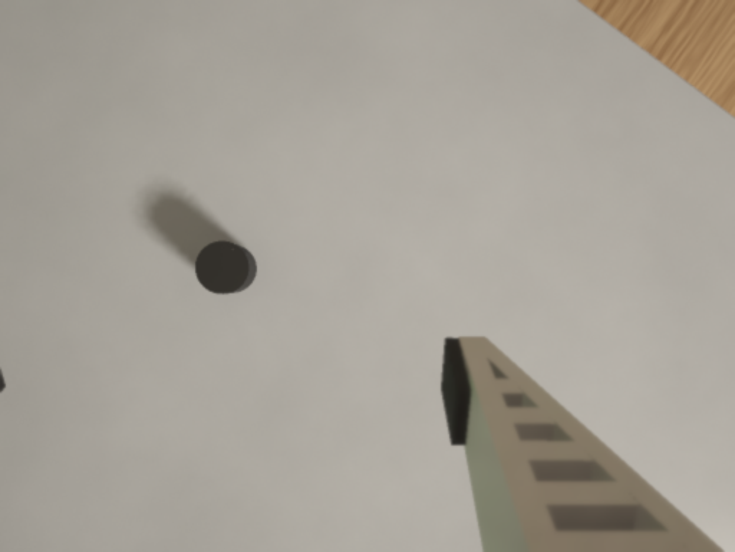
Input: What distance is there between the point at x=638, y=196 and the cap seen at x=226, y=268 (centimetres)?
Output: Roughly 18.4 cm in a straight line.
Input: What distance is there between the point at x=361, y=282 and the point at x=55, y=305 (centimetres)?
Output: Roughly 13.1 cm in a straight line.
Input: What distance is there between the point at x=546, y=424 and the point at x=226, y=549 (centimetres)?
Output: Roughly 22.8 cm in a straight line.
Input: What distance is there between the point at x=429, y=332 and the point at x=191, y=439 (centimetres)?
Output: Roughly 11.3 cm in a straight line.
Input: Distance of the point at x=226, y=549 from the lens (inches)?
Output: About 10.6 in from the camera.
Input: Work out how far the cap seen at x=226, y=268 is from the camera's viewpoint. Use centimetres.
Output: Maybe 24.5 cm.
